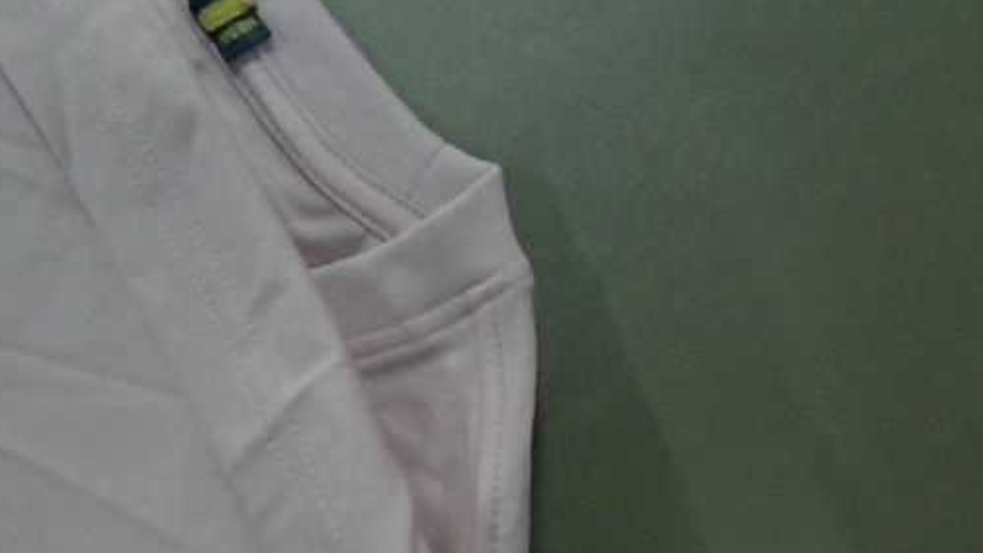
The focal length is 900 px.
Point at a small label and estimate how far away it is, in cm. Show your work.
Location: (227, 14)
Edge pixels: (203, 31), (255, 0)
Size in pixels = sqrt((255 - 203)**2 + (31 - 0)**2) = 61 px
Physical size ~ 1.3 cm
Depth = focal length * physical size / size in pixels = 900 * 1.3 / 61 = 19.2 cm
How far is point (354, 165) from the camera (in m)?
0.187
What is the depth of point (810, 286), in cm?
18.0
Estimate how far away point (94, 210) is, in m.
0.193
